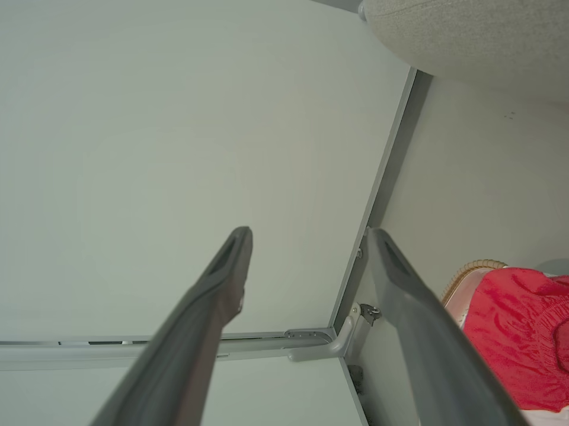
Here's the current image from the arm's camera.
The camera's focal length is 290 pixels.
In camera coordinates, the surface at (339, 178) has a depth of 77.2 centimetres.
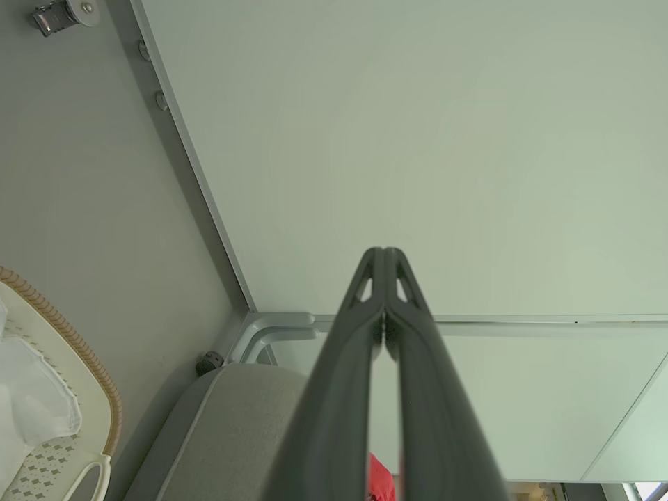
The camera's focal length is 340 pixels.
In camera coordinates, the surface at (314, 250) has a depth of 80.3 centimetres.
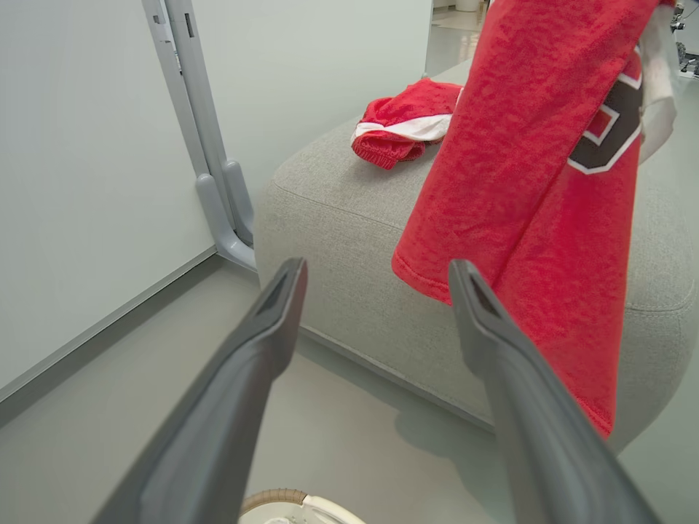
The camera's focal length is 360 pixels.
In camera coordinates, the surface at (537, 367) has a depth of 6.9 centimetres.
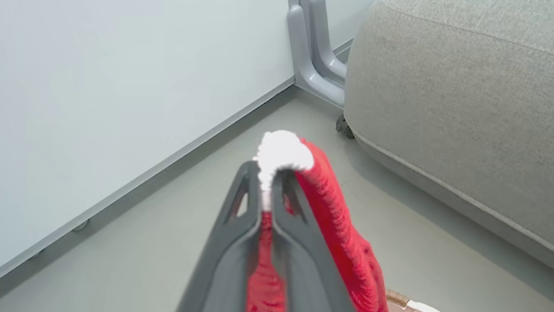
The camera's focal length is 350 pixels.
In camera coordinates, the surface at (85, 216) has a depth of 61.0 centimetres.
